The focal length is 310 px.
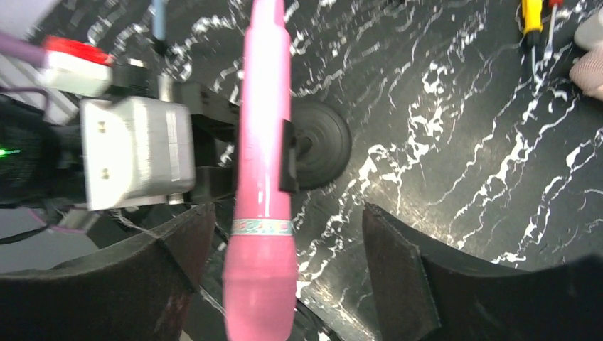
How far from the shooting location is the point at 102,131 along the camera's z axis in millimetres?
129

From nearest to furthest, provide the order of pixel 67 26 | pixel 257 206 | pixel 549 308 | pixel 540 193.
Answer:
pixel 549 308
pixel 257 206
pixel 540 193
pixel 67 26

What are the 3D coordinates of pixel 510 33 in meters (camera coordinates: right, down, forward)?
(0.269, -0.180, 0.392)

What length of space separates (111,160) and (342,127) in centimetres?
30.6

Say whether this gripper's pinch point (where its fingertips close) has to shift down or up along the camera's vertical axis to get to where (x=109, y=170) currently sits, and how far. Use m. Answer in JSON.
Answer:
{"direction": "up", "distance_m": 0.019}

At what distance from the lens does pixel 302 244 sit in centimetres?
38.9

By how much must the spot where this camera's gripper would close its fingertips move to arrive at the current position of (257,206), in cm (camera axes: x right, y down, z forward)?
(-1.9, 0.2, 3.5)

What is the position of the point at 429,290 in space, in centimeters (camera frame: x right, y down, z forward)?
(3.0, 2.8, 7.2)

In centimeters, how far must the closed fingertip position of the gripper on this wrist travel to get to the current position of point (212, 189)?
6.2

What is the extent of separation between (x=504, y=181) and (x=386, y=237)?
336 millimetres

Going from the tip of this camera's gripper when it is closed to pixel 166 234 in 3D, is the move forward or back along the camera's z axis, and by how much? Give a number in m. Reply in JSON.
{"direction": "back", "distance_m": 0.049}

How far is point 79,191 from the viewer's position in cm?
20.7

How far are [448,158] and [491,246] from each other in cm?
11.5

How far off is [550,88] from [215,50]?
0.445 m

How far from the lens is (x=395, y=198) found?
0.382 metres

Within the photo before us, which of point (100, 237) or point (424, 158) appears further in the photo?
point (100, 237)

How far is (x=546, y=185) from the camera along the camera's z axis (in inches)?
14.13

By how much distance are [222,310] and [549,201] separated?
1.369ft

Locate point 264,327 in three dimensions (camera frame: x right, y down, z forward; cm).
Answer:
(-2.1, 8.5, 16.9)

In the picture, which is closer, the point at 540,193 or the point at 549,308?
the point at 549,308

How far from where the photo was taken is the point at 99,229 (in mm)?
433

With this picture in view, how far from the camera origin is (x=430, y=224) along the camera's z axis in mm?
371

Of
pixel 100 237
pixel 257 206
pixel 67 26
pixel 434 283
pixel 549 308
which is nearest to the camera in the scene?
pixel 549 308

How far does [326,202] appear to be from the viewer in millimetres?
393

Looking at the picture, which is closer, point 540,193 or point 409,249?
point 409,249

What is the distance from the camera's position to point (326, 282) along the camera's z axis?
37.8 cm

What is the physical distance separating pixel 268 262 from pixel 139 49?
445 mm
